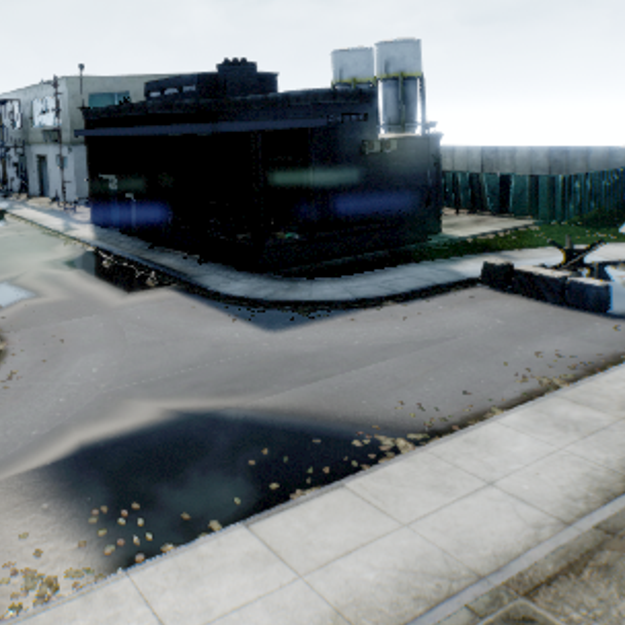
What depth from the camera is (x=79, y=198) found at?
1794 inches

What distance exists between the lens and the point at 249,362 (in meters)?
17.2

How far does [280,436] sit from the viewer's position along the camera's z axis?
13457mm

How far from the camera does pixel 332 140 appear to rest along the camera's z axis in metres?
27.9

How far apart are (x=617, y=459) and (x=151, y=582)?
7.93 meters

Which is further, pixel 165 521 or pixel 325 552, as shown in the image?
pixel 165 521

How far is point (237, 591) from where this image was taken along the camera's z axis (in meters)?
9.08

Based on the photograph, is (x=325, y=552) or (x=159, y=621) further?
(x=325, y=552)

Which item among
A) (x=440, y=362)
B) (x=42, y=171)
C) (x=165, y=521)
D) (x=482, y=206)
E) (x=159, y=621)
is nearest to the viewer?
(x=159, y=621)

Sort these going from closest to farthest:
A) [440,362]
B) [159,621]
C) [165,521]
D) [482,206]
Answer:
[159,621] < [165,521] < [440,362] < [482,206]

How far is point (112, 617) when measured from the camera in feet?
28.1

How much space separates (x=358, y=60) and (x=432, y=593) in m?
59.9

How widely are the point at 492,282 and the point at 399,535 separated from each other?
49.8 ft

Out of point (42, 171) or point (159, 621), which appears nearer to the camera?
point (159, 621)

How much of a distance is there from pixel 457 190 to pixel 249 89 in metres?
14.2

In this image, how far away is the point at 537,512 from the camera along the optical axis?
10860 mm

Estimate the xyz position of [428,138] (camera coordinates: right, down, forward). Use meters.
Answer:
(5.43, -8.36, 31.20)

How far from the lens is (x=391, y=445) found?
1318cm

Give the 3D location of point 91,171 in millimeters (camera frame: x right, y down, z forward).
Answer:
(-13519, -8589, 38030)

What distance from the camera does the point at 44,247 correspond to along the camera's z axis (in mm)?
33260

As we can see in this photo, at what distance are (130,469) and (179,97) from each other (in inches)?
1058

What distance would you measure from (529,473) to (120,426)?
302 inches

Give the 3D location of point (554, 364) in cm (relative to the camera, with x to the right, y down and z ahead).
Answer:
(562, 106, 1704)
